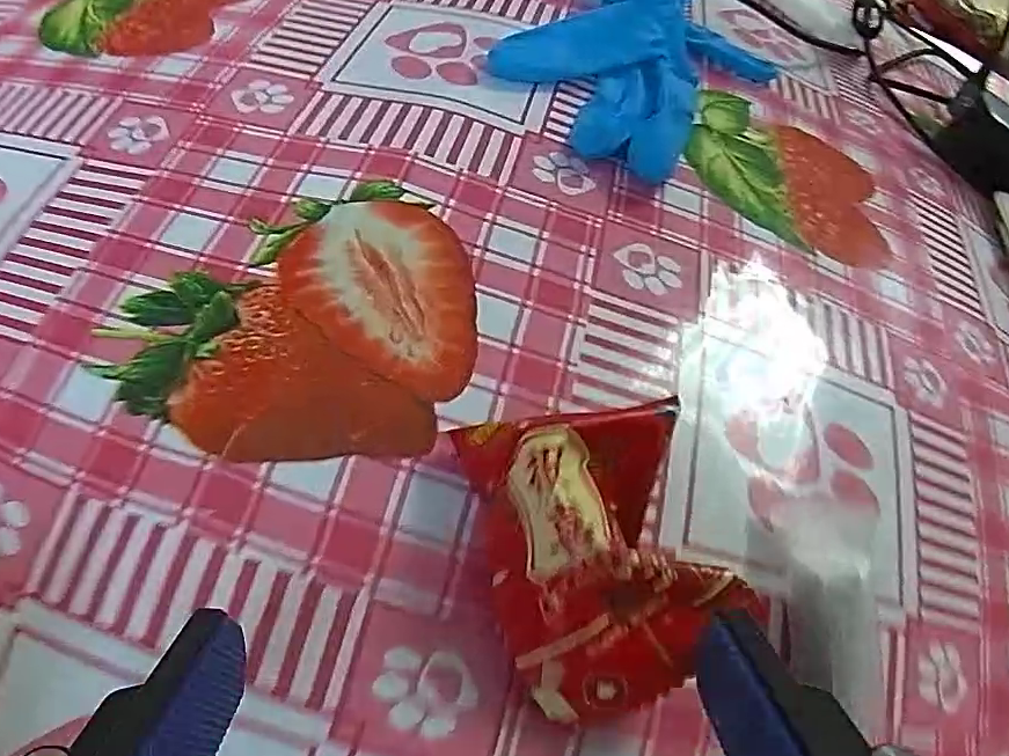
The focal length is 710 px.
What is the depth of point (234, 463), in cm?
13.5
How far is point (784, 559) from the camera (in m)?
0.15
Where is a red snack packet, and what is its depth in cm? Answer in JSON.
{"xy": [600, 617], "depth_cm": 11.4}
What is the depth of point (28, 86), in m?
0.18
